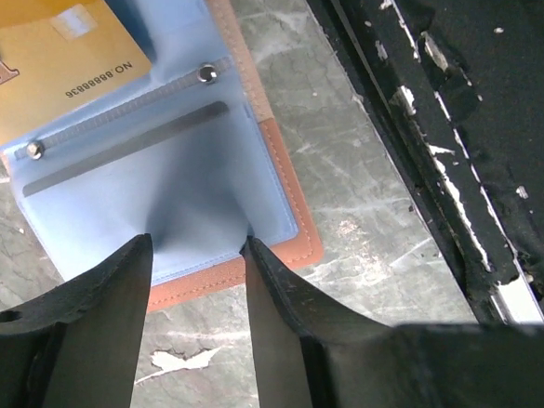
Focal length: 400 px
**Is the fingertip distance to the orange-gold card shorter than 6 centimeters?**
no

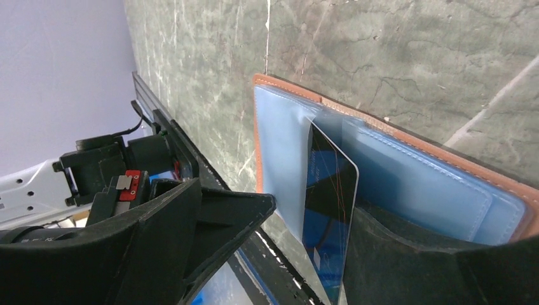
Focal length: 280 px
**Is the fingertip distance to the card holder at pixel <427, 190> shorter than 4 centimeters?**
no

